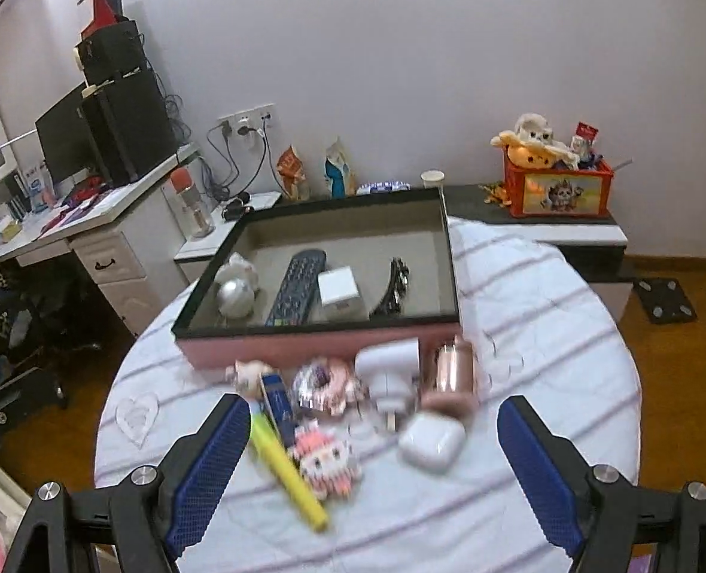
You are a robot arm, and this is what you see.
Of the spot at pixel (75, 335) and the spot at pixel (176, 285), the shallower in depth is the spot at pixel (176, 285).
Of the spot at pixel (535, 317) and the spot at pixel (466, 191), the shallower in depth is the spot at pixel (535, 317).
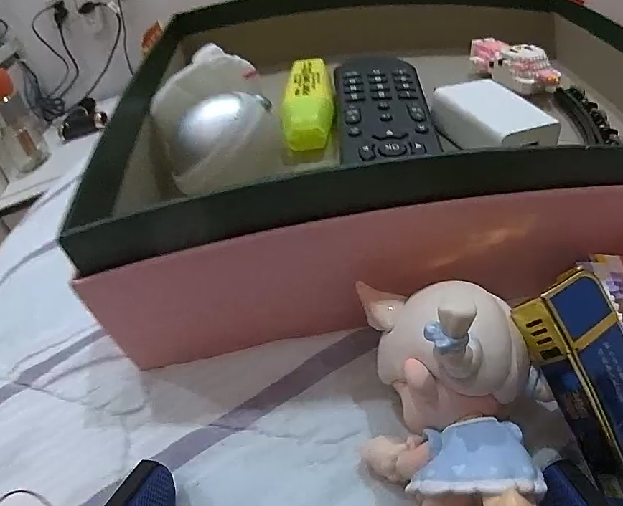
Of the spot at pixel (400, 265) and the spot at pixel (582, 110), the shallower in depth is the spot at pixel (400, 265).
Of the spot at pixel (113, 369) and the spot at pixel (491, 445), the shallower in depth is the spot at pixel (491, 445).
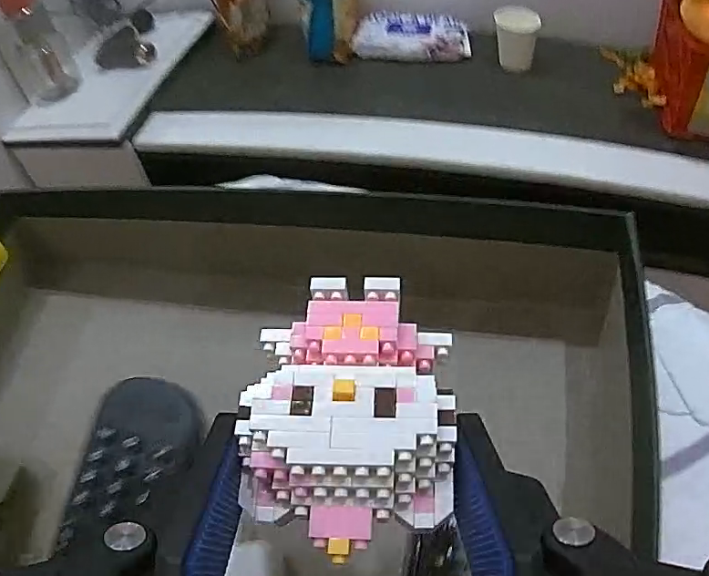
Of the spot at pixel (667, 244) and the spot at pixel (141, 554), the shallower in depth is the spot at pixel (141, 554).
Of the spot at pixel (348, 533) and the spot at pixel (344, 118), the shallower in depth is the spot at pixel (348, 533).
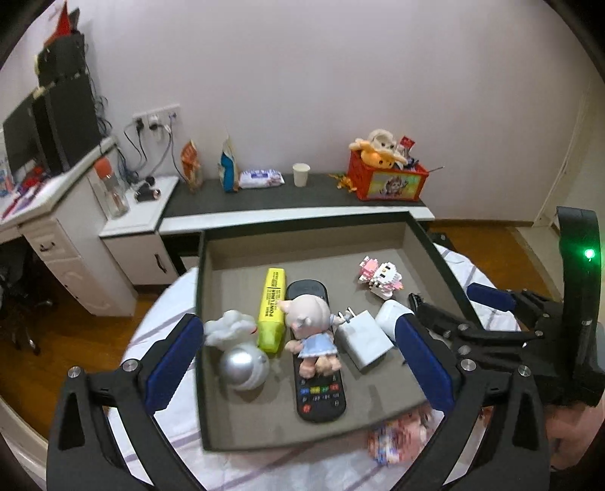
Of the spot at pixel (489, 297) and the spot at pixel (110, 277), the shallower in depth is the spot at pixel (489, 297).
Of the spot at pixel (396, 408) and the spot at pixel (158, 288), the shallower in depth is the spot at pixel (396, 408).
